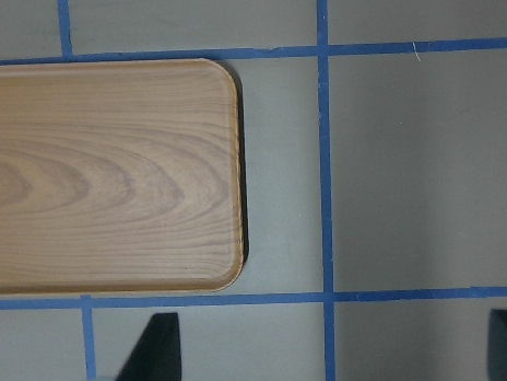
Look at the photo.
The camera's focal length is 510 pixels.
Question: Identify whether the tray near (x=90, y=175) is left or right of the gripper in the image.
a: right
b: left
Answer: b: left

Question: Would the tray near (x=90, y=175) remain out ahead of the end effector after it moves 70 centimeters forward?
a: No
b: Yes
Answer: a: No

